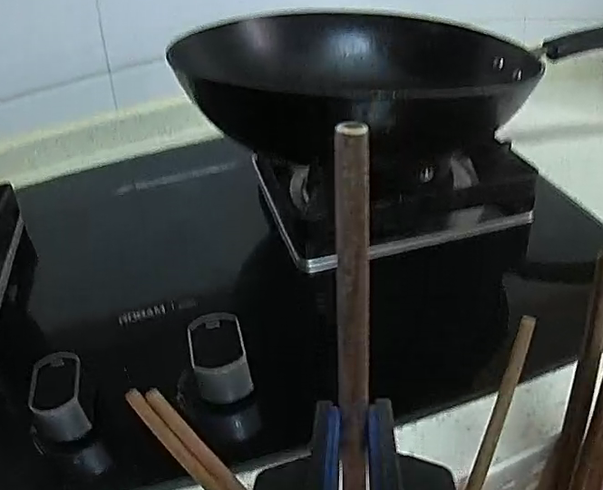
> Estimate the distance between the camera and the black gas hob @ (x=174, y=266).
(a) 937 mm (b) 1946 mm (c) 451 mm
(c)
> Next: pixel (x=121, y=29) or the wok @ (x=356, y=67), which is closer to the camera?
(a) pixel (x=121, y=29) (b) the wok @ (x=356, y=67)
(b)
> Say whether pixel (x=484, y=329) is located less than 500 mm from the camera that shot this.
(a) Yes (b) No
(a)
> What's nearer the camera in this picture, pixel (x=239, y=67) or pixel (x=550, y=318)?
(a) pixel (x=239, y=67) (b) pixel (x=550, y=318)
(b)
